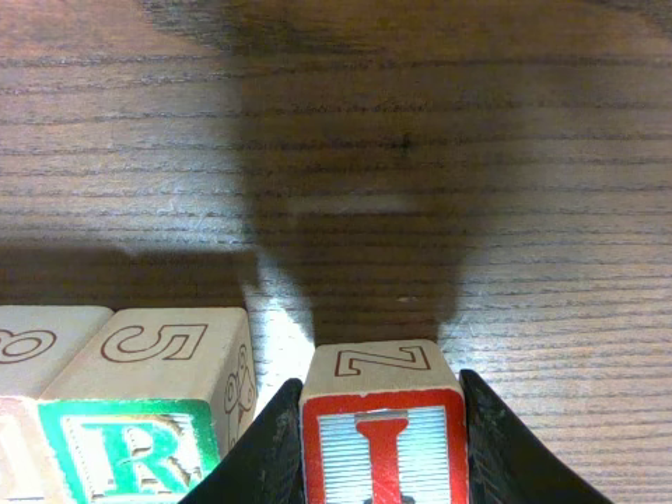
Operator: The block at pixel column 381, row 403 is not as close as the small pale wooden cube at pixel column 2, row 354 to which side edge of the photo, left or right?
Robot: Left
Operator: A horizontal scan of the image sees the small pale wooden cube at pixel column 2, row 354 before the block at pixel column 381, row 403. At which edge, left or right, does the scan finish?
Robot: Right
